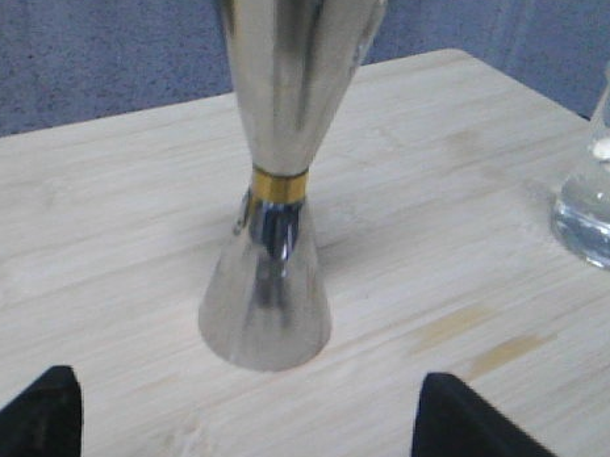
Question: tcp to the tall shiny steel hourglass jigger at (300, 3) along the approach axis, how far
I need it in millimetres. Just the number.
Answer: 33

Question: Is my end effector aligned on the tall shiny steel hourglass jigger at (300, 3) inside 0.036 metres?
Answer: No.

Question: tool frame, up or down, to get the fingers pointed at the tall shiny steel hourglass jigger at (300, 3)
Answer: up

